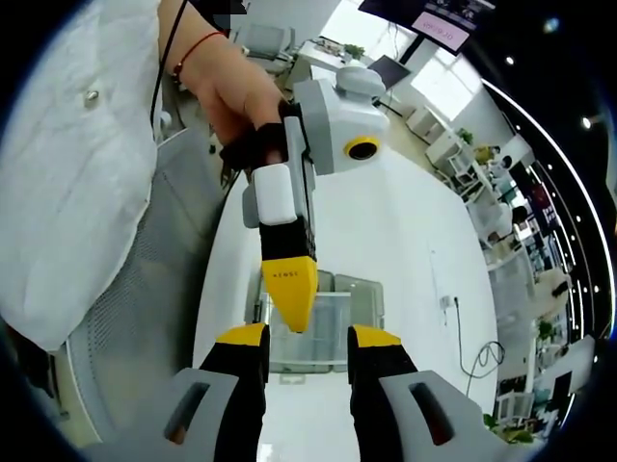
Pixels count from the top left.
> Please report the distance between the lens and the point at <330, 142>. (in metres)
0.134 m
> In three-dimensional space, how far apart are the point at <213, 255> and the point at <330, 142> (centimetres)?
26.1 cm
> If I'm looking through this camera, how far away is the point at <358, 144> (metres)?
0.137 m
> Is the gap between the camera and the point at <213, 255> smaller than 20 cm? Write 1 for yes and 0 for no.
0
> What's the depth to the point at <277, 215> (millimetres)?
107 mm
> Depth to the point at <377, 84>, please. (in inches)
4.5 in
